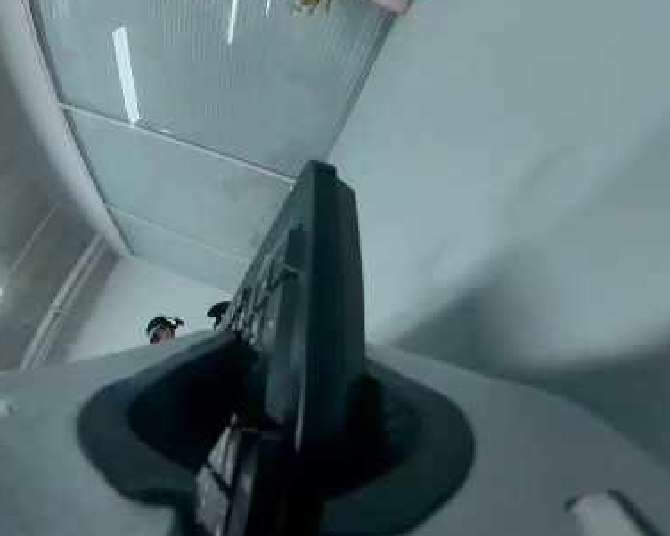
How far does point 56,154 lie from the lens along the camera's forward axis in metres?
1.303

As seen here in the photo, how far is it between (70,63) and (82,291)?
9.934 feet

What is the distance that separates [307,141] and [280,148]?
143 millimetres

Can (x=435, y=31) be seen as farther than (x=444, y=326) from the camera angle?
Yes

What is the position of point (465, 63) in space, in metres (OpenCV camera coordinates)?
(0.181, -0.244, 0.273)

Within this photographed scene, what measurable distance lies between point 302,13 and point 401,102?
54.9 centimetres

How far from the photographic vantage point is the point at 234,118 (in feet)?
3.295

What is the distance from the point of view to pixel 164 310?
287.3cm

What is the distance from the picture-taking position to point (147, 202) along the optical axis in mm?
1705

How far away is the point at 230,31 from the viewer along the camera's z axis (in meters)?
0.652

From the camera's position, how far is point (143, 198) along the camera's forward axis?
1674 mm

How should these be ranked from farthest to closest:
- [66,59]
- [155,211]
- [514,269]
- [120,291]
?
1. [120,291]
2. [155,211]
3. [66,59]
4. [514,269]

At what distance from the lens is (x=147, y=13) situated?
54.6cm

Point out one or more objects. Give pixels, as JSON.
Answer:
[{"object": "keyboard", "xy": [303, 319]}]

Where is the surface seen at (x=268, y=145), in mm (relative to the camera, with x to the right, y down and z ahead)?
(-300, -569, 1132)

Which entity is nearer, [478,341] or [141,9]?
[478,341]

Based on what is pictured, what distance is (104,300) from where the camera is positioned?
2.666m

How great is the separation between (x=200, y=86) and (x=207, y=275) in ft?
7.433
